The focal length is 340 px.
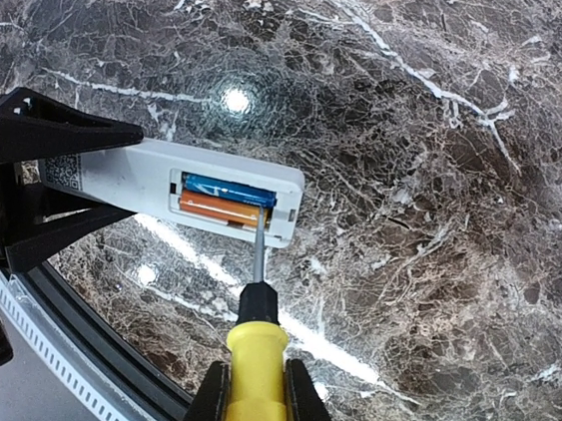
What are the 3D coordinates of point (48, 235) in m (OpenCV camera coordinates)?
(-0.112, 0.013, 0.138)

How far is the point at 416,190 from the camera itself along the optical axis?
0.234 m

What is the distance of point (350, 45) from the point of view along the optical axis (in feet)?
0.792

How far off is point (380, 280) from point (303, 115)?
135 millimetres

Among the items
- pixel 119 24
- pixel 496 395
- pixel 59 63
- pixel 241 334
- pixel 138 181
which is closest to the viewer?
pixel 241 334

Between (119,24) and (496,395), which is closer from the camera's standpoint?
(496,395)

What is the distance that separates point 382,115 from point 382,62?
43 mm

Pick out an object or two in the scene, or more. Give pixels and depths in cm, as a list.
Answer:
- orange battery [218, 208]: 15.7 cm
- yellow-handled screwdriver [257, 360]: 8.4 cm

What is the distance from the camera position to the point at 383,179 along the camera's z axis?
0.239m

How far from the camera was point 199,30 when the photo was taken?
0.884 feet

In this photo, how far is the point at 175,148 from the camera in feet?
0.507

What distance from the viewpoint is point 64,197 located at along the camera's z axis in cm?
16.6

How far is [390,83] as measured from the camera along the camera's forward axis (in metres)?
0.236

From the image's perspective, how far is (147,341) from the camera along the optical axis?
286 mm

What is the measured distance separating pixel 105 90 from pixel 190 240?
0.578ft

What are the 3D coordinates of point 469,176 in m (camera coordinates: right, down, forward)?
(0.138, -0.024, 0.224)

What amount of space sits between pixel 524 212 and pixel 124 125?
0.272 m

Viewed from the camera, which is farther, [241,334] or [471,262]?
[471,262]
